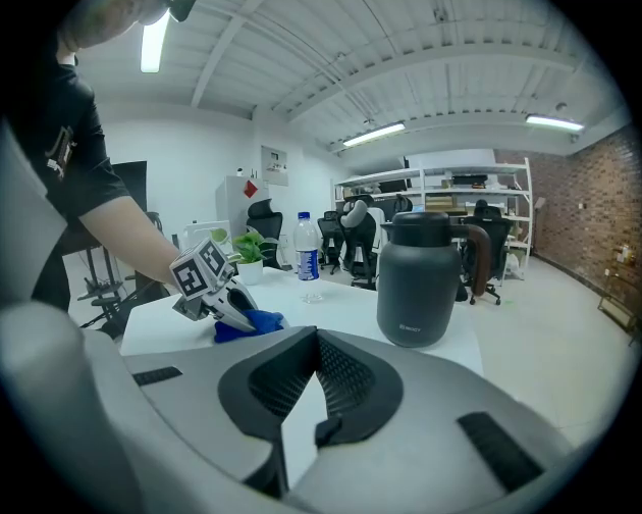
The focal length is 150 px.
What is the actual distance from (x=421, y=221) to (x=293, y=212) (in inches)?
99.63

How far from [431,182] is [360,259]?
12.287 ft

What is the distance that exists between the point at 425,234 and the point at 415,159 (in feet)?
16.43

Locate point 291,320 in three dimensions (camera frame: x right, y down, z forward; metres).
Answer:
(-0.065, 0.143, 0.327)

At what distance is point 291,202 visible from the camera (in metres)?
2.47

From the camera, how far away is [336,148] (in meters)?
3.22

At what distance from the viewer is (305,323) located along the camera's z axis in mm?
316

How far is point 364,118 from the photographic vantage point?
2253mm

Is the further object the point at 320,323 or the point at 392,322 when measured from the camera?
the point at 320,323

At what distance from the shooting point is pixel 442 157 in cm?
295.5

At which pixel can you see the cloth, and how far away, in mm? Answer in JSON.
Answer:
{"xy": [267, 322], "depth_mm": 280}

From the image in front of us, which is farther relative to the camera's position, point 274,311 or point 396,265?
point 274,311

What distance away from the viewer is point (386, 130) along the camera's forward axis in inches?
78.76

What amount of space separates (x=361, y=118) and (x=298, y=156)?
1.46 m

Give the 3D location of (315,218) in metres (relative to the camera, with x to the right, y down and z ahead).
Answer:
(-0.119, -0.813, 3.189)

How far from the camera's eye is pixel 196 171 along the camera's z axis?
1.45m

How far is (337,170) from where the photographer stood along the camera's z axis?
364.0 cm

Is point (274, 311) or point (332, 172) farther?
point (332, 172)
